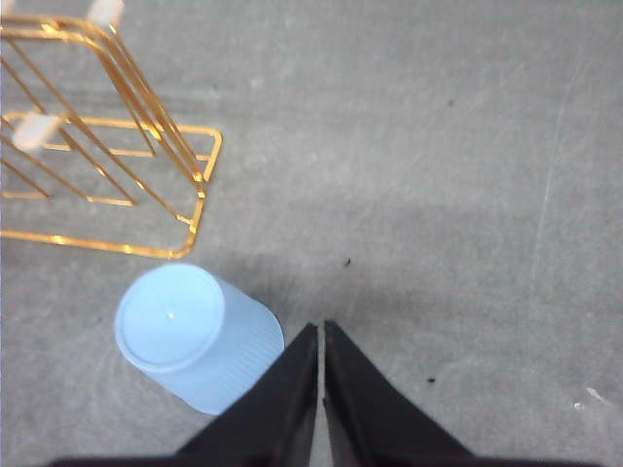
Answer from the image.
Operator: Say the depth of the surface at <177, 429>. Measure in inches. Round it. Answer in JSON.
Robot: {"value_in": 12}
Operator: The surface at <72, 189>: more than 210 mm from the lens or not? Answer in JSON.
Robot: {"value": true}
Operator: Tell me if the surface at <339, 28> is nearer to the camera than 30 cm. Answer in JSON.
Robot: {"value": false}
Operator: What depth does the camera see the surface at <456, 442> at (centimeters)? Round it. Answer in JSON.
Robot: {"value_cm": 7}
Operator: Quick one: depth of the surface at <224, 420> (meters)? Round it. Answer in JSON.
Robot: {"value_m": 0.08}
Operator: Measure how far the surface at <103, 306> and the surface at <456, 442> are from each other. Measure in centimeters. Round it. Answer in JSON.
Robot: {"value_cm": 33}
